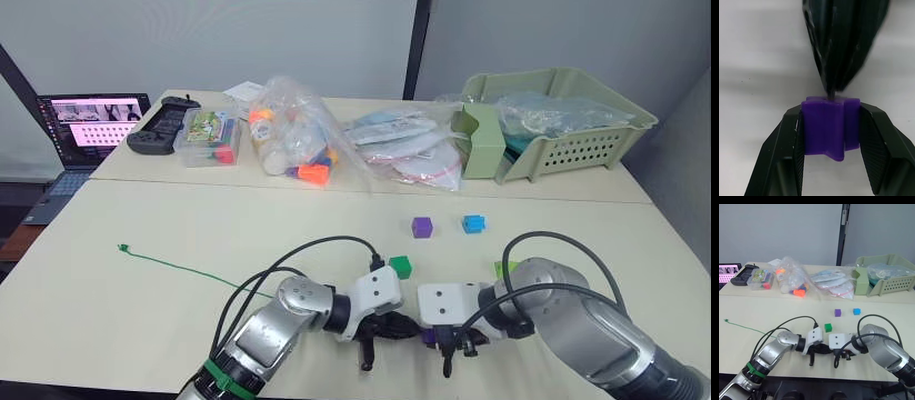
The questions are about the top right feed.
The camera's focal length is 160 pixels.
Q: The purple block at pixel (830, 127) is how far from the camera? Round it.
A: roughly 8 centimeters
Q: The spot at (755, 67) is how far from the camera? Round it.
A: roughly 10 centimeters
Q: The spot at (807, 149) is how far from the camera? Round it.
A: roughly 8 centimeters
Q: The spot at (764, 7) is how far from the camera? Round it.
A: roughly 10 centimeters
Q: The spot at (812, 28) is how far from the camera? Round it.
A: roughly 7 centimeters
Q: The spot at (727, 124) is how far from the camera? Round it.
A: roughly 10 centimeters
